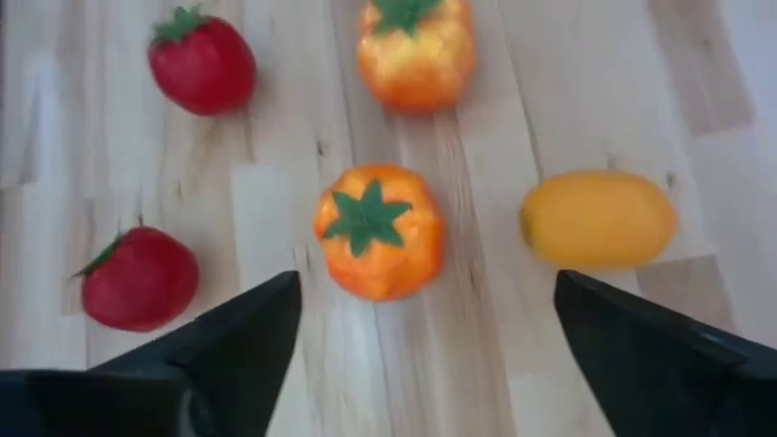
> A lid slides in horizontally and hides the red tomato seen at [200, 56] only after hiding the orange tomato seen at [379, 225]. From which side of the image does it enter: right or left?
Right
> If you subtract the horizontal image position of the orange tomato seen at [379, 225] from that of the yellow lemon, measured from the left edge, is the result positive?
Yes
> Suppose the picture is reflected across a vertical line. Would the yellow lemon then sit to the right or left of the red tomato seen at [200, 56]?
Left
